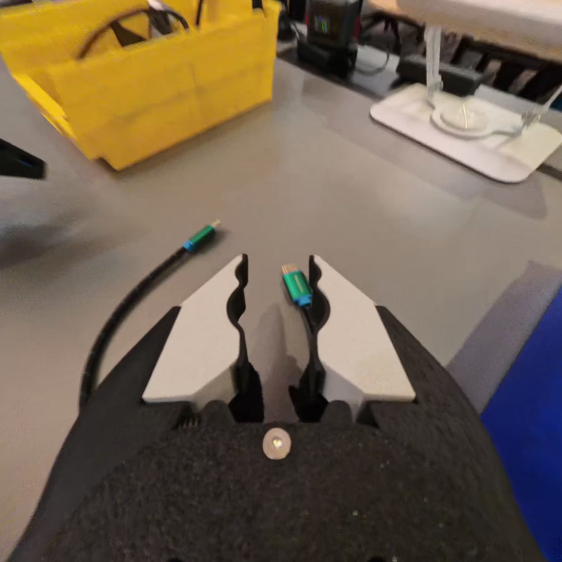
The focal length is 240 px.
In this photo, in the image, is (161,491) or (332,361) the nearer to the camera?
(161,491)

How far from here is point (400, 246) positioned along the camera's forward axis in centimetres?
23.5

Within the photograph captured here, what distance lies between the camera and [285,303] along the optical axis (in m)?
0.205

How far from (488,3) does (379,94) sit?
21.4cm

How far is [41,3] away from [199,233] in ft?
3.647

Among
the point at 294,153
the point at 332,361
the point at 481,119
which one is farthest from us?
the point at 481,119

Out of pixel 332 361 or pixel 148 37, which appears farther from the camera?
pixel 148 37

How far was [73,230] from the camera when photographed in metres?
0.246

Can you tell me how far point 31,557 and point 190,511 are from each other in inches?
1.05

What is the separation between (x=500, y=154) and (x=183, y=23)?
43.4 cm

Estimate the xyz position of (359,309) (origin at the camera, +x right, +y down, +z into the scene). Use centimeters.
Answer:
(3.1, 1.1, 9.1)

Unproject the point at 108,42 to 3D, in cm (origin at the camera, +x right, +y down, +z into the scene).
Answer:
(-25.3, -35.0, 34.5)

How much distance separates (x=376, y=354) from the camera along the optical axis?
0.240 feet

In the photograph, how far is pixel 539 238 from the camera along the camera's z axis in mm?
240

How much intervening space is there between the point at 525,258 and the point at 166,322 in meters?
0.313

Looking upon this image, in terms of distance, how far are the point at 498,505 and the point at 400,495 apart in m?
0.020

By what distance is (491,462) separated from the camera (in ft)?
0.164

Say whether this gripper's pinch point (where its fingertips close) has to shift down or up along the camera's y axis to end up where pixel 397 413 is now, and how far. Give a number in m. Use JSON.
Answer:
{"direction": "down", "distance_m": 0.048}

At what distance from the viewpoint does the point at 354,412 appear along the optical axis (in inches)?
2.57

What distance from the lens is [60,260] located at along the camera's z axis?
0.227m

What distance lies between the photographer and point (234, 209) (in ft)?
0.858

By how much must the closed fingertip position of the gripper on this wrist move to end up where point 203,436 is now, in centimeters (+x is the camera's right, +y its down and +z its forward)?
(-1.6, 4.9, -10.2)

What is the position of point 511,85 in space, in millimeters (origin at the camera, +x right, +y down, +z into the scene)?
(1411, -1197, 1445)

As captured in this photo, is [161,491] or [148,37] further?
[148,37]

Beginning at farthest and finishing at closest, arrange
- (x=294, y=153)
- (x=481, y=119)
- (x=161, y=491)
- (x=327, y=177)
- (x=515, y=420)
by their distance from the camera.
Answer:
(x=481, y=119) → (x=294, y=153) → (x=327, y=177) → (x=515, y=420) → (x=161, y=491)

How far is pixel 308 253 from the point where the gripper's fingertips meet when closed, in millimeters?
85

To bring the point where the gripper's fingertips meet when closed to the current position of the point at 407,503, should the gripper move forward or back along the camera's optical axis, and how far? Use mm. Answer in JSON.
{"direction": "back", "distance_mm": 111}
